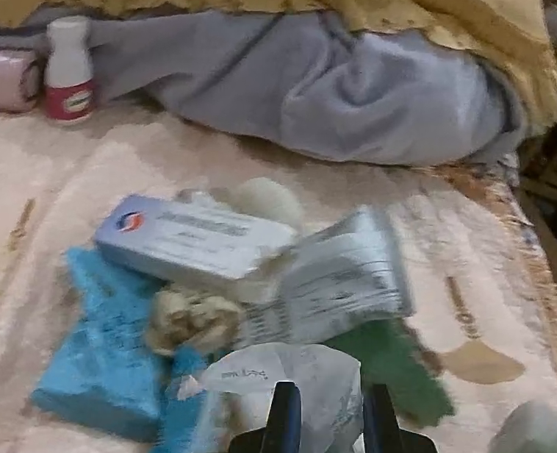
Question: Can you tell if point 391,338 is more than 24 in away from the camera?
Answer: no

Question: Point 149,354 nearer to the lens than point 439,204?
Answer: yes

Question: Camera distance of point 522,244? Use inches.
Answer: That's 16 in.

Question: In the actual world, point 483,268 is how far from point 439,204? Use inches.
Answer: I get 3 in.

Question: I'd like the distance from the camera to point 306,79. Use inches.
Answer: 15 in or so.

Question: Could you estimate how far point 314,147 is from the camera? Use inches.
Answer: About 15 in.

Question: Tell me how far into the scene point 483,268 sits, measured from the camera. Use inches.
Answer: Point 483,268 sits about 15 in away.

